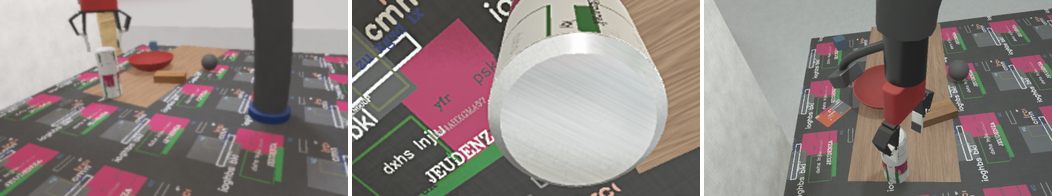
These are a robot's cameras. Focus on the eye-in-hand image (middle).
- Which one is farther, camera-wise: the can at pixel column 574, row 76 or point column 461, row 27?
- Point column 461, row 27 lies farther out.
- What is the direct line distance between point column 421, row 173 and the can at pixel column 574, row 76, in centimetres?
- Looks like 21.7 cm.
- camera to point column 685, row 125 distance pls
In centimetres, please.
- The depth is 28.4 cm.
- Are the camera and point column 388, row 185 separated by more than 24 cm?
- Yes
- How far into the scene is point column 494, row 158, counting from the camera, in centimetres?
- Depth: 30.5 cm.
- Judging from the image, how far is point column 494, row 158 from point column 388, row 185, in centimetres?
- I'd say 8.1 cm.
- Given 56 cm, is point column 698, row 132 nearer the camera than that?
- Yes
